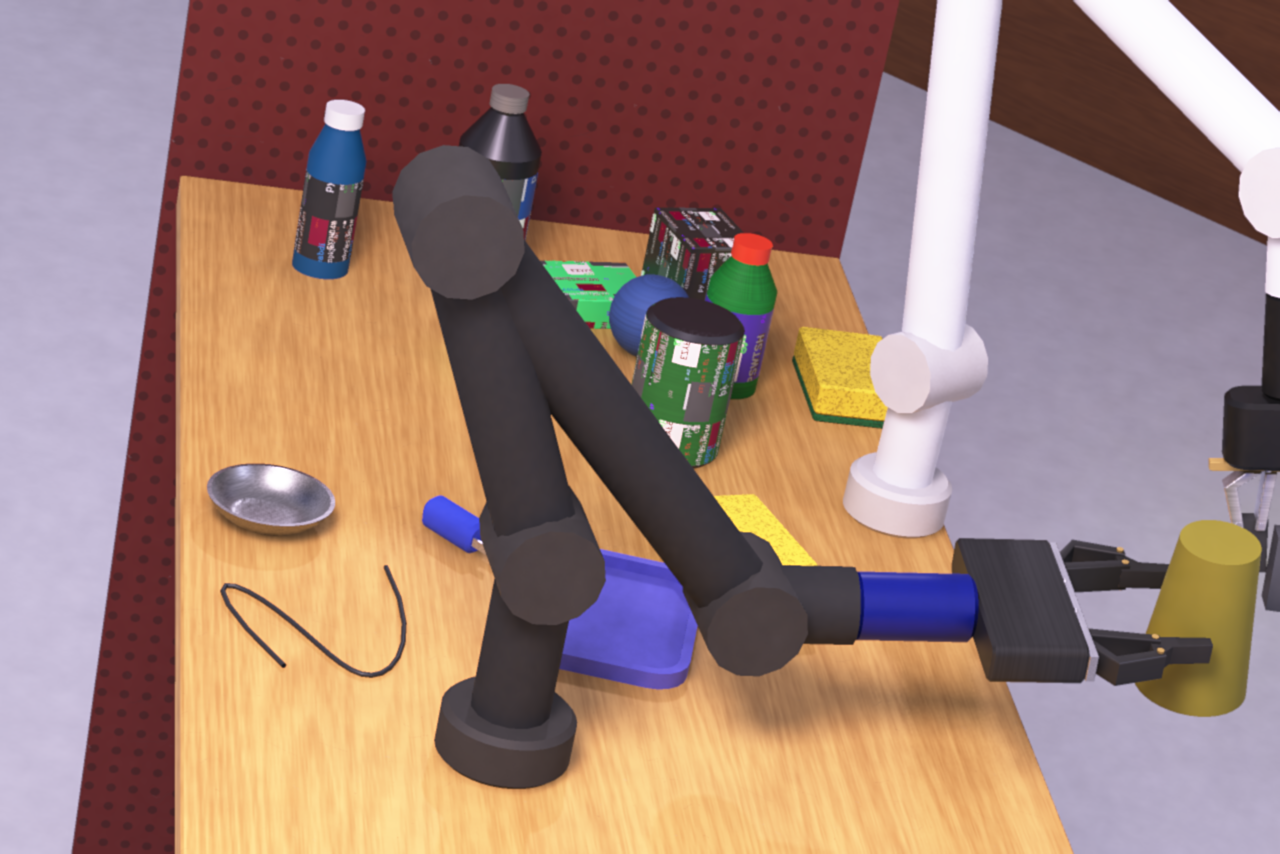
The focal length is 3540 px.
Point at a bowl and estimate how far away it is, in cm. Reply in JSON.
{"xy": [270, 498], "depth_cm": 246.0}
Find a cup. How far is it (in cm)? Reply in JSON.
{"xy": [1211, 610], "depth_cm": 225.4}
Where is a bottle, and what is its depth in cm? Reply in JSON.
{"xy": [331, 194], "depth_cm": 278.0}
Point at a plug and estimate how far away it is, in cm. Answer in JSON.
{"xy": [453, 524], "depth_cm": 244.7}
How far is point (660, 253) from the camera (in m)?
2.841
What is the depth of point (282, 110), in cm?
297.1
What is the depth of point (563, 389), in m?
2.095
